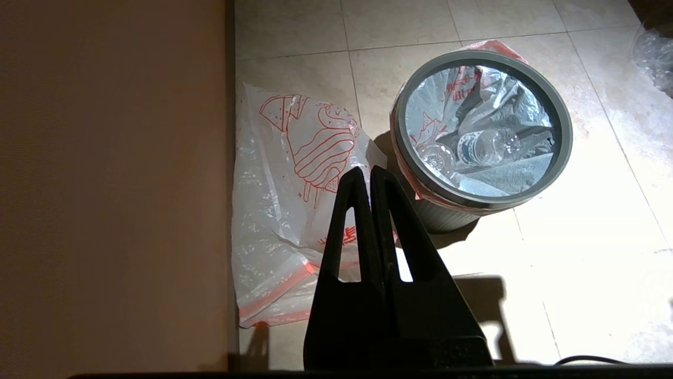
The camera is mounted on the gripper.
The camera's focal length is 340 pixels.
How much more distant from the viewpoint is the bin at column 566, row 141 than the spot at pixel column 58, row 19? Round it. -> 27 cm
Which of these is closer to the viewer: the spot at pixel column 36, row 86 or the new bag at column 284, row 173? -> The spot at pixel column 36, row 86
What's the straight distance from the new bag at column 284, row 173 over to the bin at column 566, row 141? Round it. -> 46 cm
